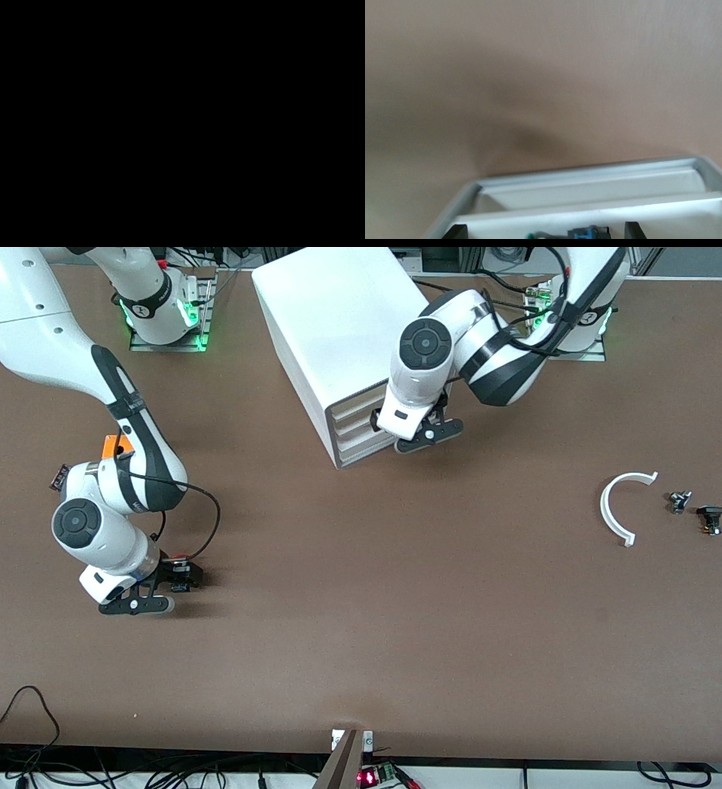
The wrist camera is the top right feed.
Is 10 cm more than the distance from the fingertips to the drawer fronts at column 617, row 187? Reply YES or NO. NO
